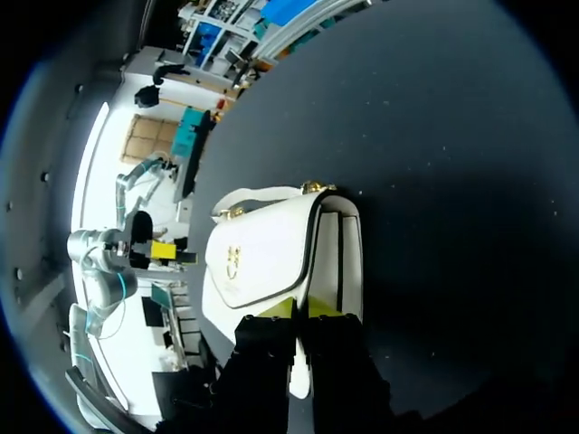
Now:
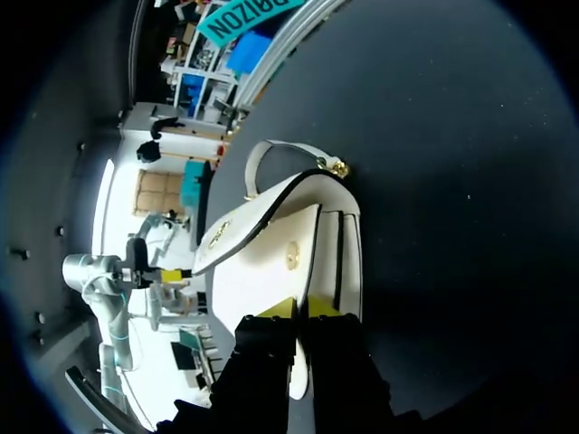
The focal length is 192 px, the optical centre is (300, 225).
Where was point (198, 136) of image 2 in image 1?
[201, 86]
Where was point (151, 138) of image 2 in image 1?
[152, 83]
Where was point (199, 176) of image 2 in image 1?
[196, 125]
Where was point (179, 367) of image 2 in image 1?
[147, 323]
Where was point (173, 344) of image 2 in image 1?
[143, 298]
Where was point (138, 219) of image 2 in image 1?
[125, 165]
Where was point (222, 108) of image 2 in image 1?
[233, 60]
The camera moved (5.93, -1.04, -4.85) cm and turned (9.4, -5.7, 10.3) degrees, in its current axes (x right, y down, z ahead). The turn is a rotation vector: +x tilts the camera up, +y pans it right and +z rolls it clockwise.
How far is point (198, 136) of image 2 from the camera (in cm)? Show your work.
Match in image 1: (201, 86)
Lens distortion: too large to triangulate
Estimated depth ≈ 283.8 cm
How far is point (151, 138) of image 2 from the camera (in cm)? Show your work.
Match in image 1: (152, 83)
Lens distortion: too large to triangulate
Estimated depth ≈ 243.3 cm
